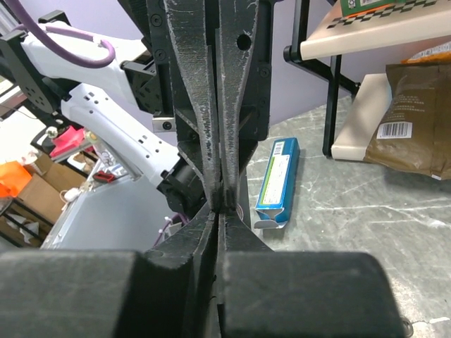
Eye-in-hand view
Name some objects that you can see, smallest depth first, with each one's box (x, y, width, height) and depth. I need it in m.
shelf rack: [284, 0, 167, 161]; 0.395 m
brown plastic bag: [364, 63, 87, 117]; 0.418 m
blue cardboard box: [254, 137, 46, 92]; 0.464 m
orange bag: [402, 42, 49, 21]; 0.533 m
pink object: [50, 126, 35, 32]; 1.269 m
brown cardboard box: [17, 174, 48, 49]; 2.060 m
brown cardboard box: [23, 154, 31, 21]; 2.102 m
brown cardboard box: [42, 163, 43, 29]; 2.191 m

